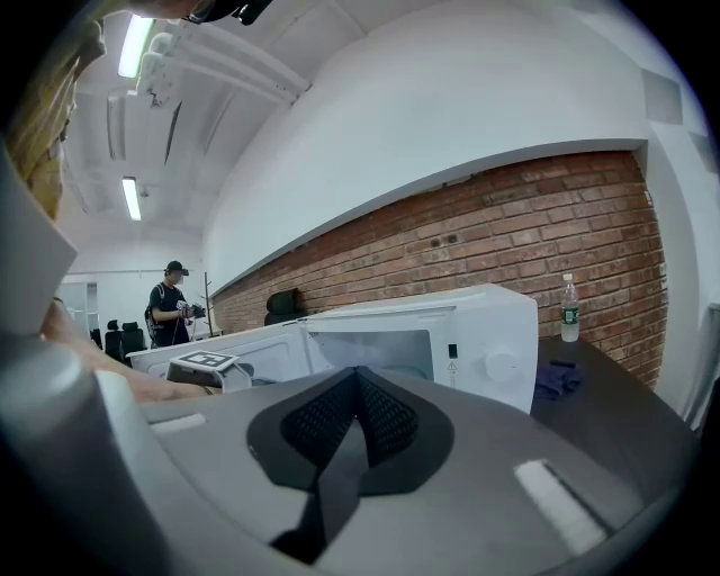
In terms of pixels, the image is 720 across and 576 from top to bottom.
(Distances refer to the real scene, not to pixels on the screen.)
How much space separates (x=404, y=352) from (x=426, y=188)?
2.164ft

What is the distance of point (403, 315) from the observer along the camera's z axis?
0.26 meters

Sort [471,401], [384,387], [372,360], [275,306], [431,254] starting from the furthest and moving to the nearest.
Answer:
1. [275,306]
2. [431,254]
3. [372,360]
4. [384,387]
5. [471,401]

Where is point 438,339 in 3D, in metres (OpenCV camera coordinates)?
(0.114, 0.079, 0.231)

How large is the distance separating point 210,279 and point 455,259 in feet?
12.57

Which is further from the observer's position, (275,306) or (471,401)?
(275,306)

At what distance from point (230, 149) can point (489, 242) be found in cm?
303.7

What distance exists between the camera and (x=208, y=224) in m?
2.80

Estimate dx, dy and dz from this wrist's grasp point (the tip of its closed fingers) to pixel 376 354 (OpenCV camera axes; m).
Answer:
(0.064, 0.201, 0.488)

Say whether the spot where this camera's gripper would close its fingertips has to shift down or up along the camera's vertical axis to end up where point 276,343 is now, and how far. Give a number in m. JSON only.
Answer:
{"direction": "down", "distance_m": 0.072}

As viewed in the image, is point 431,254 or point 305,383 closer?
point 305,383

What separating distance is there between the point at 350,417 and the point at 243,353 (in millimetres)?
289

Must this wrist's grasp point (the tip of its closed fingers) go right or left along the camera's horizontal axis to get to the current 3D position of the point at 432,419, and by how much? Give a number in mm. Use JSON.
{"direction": "right", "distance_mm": 35}

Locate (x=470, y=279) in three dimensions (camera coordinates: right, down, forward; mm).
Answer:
(436, -24, 605)

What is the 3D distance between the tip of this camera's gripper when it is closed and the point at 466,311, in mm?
167

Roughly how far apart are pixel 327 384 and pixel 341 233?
0.94m

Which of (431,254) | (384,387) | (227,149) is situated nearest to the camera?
(384,387)

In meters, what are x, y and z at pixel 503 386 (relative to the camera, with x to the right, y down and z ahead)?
(0.179, 0.127, 0.157)

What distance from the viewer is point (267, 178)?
1.21 m

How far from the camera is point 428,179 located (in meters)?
0.57

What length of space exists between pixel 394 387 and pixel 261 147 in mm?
2180

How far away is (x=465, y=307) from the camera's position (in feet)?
0.65

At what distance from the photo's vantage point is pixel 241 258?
1558 millimetres

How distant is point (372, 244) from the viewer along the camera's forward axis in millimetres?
842

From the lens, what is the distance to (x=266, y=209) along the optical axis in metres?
1.21

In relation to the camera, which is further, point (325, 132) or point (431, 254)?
point (325, 132)

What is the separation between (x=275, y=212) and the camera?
1.13m
